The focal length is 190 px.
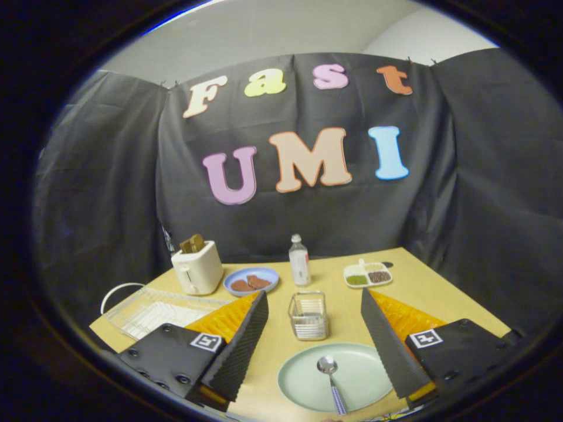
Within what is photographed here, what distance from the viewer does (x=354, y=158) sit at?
846 millimetres

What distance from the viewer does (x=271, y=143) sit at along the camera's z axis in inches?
36.05

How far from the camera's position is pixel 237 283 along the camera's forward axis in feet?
2.181

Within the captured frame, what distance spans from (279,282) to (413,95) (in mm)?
1347

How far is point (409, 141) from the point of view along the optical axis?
77.5cm

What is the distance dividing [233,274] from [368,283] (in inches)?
20.34

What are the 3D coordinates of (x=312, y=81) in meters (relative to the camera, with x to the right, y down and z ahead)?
(0.132, -0.859, 0.850)

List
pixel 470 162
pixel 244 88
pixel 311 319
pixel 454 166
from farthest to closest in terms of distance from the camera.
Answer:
1. pixel 244 88
2. pixel 454 166
3. pixel 470 162
4. pixel 311 319

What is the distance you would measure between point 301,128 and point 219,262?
81.4 centimetres

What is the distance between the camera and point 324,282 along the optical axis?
0.615m

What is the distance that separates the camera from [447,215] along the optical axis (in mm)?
738

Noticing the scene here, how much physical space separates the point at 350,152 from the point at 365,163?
9.0cm

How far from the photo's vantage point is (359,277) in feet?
1.905

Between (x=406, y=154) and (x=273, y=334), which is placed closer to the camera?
(x=273, y=334)

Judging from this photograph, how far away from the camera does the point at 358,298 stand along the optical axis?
1.586ft

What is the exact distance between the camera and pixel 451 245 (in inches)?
29.08

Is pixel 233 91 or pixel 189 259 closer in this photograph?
pixel 189 259

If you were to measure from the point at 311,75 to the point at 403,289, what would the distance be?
1.287m

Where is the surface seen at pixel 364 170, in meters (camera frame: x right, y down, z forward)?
(0.389, -0.230, 0.841)

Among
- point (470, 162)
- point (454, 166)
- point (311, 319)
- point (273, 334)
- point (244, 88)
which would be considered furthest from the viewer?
point (244, 88)

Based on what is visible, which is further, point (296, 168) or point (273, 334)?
point (296, 168)

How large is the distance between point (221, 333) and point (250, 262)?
0.978 meters

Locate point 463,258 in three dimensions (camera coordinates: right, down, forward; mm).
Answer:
(944, 288, 639)
